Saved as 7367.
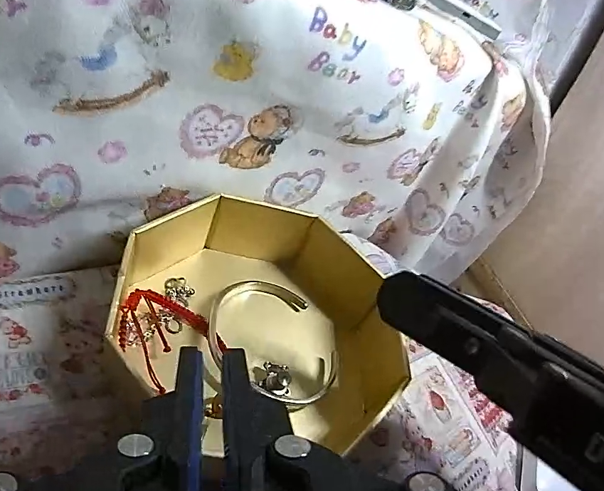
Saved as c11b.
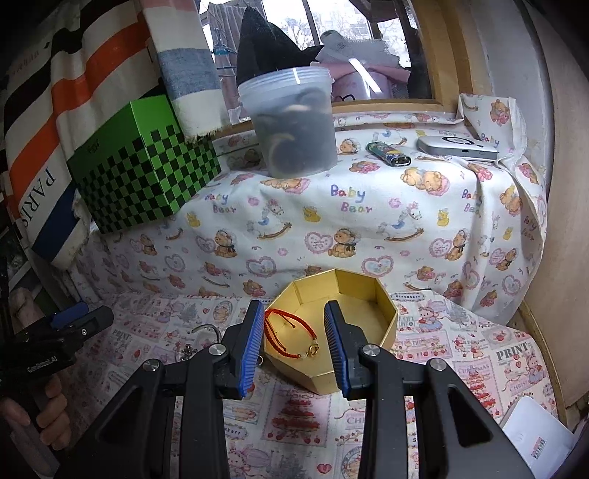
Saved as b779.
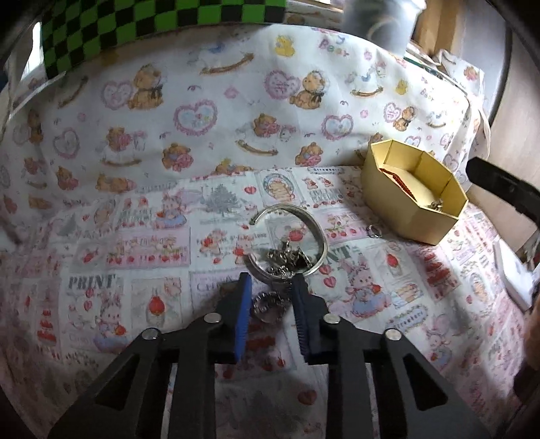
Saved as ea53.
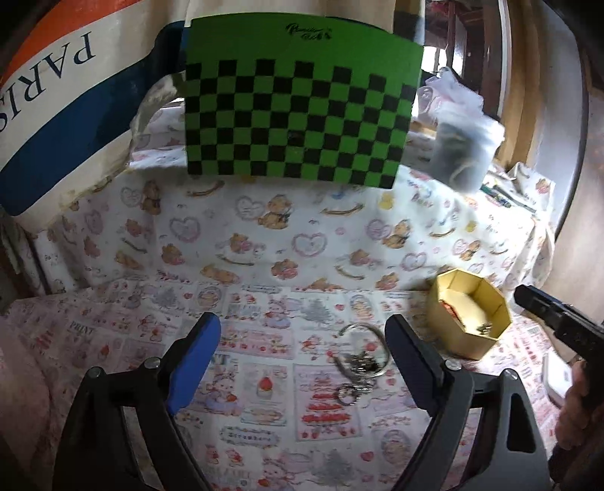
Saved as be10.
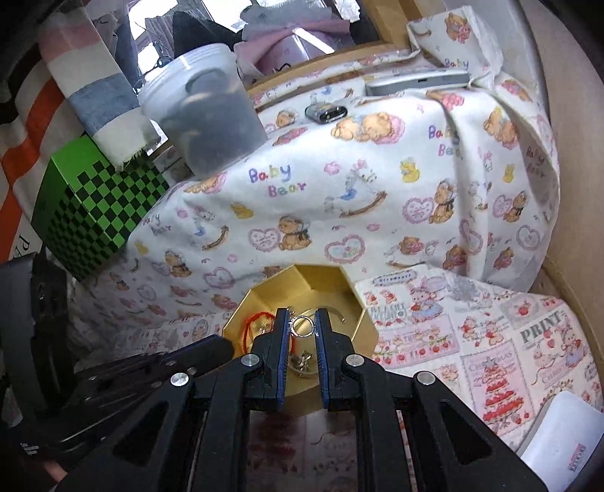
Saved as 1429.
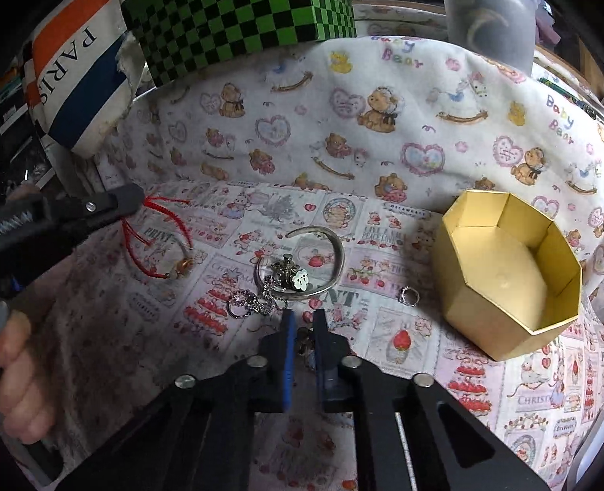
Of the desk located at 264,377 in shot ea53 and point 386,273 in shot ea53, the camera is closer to the desk located at 264,377 in shot ea53.
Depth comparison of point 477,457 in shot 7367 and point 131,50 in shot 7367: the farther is point 477,457 in shot 7367.
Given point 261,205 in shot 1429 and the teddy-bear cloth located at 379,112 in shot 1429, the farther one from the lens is point 261,205 in shot 1429.
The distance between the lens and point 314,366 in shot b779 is 0.097 m.
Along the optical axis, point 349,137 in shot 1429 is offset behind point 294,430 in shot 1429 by 0.078 m.
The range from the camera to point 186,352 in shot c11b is 0.226 m.
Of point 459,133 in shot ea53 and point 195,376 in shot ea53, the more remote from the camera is point 459,133 in shot ea53.
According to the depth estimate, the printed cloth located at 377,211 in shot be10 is 0.167 m from the camera.
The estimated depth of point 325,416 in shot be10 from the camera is 0.134 m.
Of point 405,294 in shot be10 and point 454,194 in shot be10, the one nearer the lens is point 454,194 in shot be10.
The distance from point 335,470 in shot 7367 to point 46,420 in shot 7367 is 0.119 m.
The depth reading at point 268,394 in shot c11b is 0.174 m.
